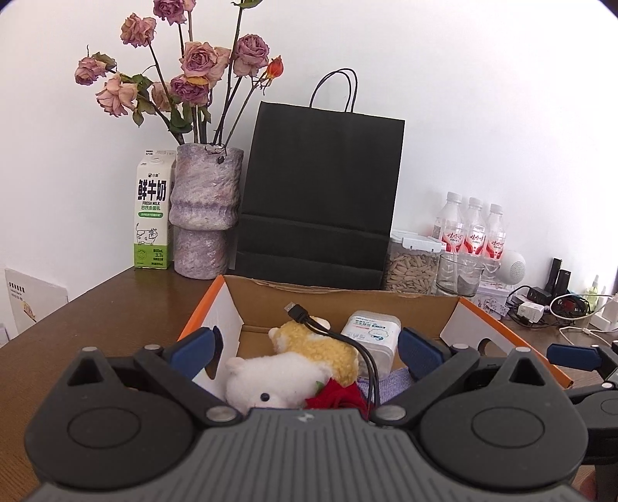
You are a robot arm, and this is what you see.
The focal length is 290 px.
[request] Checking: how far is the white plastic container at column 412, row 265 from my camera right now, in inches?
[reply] 19.4 inches
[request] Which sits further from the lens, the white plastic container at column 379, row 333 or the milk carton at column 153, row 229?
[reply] The milk carton
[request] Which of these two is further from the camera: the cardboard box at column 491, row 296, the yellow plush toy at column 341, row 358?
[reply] The cardboard box
